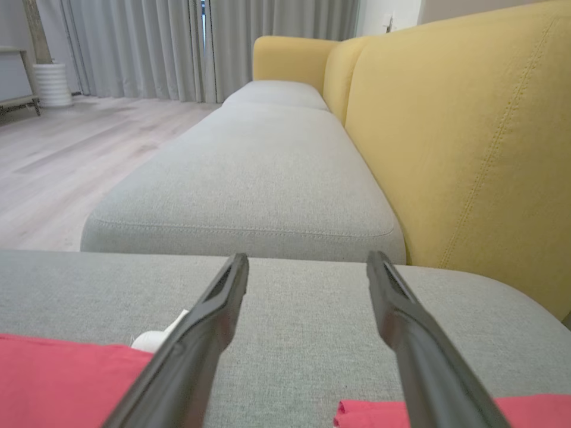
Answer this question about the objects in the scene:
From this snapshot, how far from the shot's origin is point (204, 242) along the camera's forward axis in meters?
0.47

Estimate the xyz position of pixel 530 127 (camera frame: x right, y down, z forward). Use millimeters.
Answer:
(296, -105, 338)

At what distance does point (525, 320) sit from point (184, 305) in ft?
1.11

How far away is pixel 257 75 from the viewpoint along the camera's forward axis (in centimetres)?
250.9

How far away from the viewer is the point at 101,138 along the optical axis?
78.31 inches

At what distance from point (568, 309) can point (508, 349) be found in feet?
1.24

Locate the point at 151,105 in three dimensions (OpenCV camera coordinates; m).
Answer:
(-1.324, -1.075, 3.075)

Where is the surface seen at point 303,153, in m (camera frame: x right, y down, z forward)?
(0.045, -0.148, 0.728)

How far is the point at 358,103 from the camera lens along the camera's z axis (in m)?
1.12

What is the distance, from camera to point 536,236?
39.2cm

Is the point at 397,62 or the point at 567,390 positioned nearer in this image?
the point at 567,390

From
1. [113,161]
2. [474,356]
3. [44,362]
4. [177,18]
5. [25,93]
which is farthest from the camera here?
[177,18]

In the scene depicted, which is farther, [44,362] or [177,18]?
[177,18]

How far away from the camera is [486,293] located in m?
0.31

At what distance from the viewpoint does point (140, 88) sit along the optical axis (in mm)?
3323

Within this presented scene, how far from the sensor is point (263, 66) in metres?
2.45

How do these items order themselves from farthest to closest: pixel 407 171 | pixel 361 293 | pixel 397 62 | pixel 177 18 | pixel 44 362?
pixel 177 18
pixel 397 62
pixel 407 171
pixel 361 293
pixel 44 362

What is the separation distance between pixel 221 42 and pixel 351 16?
1311 millimetres

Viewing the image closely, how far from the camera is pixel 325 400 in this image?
0.19 meters

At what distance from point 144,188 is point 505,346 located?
1.821 ft

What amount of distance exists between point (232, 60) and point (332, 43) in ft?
4.11

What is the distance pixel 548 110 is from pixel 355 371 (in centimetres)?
37.1

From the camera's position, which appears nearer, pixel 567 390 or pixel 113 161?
pixel 567 390
